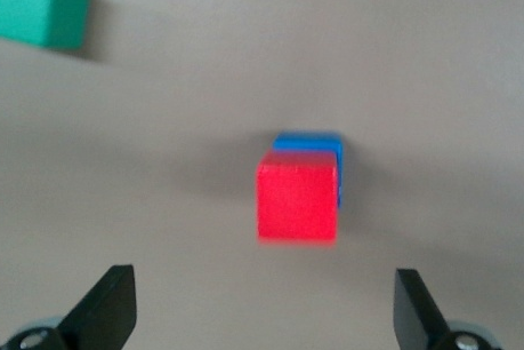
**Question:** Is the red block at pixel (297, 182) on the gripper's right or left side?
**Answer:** right

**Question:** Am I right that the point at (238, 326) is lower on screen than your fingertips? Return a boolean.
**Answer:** true

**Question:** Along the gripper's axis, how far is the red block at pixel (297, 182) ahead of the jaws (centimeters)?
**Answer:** about 10 cm

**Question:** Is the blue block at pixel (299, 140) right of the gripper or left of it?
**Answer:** right

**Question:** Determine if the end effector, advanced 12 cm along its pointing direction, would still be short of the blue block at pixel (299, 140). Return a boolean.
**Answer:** true

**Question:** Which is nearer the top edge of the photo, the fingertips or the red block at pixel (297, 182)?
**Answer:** the red block at pixel (297, 182)

